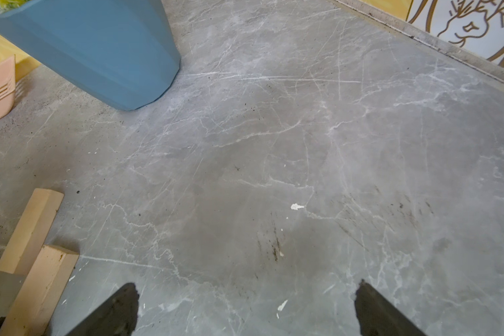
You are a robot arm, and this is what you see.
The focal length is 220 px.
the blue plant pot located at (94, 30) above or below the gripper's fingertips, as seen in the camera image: above
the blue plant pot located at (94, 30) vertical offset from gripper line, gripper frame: up by 0.101m
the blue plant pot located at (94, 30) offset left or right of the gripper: left by 0.116m
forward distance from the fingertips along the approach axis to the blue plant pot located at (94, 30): 0.137m
